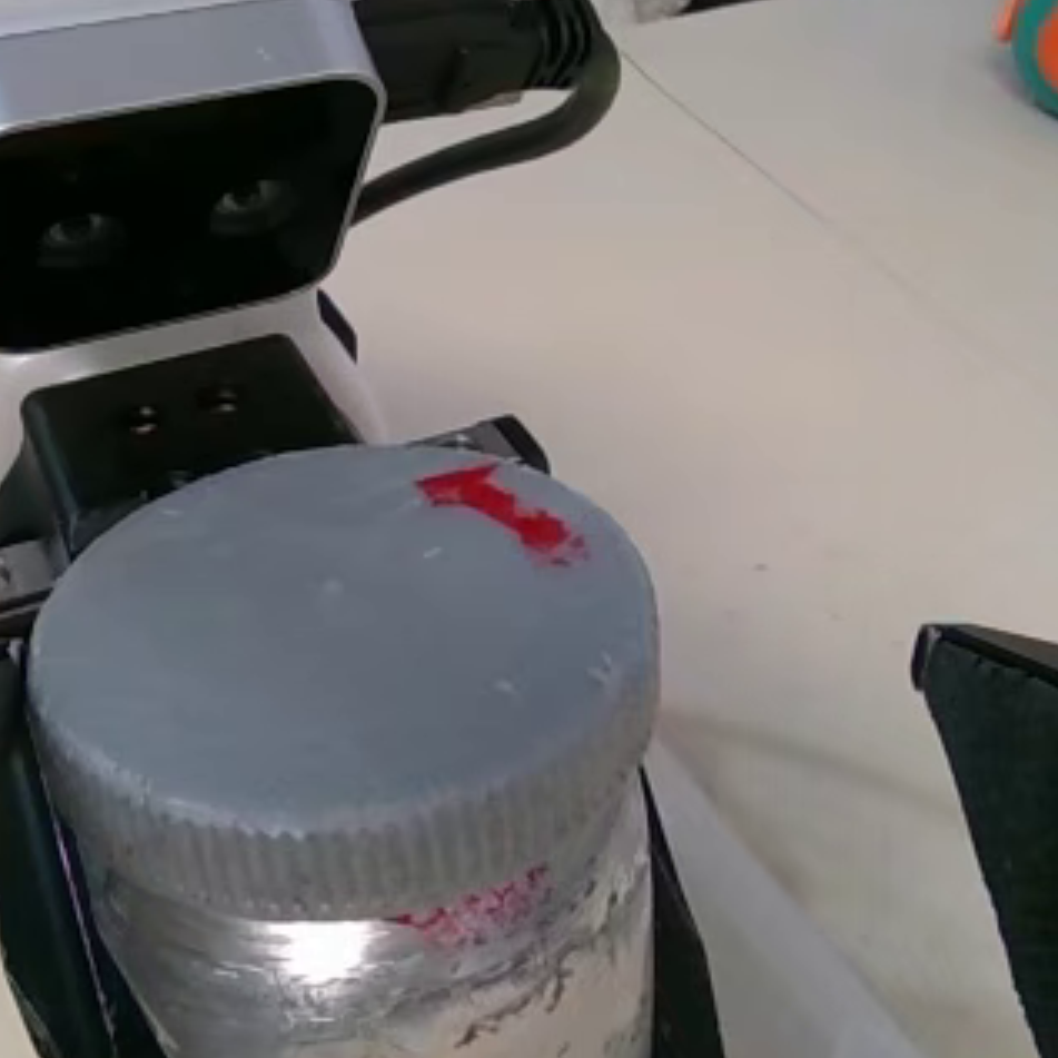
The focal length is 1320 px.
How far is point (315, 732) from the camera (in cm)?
8.8
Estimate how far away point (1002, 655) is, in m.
0.090
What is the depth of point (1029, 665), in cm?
8.7
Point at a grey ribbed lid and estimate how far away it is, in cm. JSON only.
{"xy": [348, 679], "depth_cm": 9.3}
